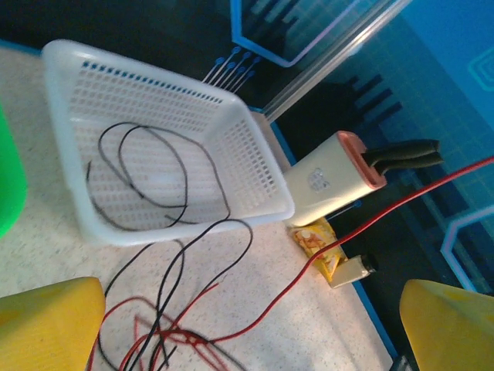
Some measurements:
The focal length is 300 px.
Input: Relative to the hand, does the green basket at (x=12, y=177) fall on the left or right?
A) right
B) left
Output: B
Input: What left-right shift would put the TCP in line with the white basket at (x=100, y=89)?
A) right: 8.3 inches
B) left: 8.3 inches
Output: B
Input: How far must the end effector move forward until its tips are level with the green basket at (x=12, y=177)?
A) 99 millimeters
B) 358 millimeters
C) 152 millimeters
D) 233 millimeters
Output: C
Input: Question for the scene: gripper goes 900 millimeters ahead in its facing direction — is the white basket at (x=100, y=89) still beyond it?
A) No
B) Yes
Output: A
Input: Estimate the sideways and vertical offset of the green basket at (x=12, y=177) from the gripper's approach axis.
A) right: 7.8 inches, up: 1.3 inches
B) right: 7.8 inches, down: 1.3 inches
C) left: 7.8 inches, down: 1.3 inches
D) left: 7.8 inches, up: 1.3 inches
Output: C
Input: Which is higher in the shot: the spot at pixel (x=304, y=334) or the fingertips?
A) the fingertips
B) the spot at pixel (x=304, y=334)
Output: A
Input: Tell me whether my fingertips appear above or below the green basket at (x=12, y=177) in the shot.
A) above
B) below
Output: B
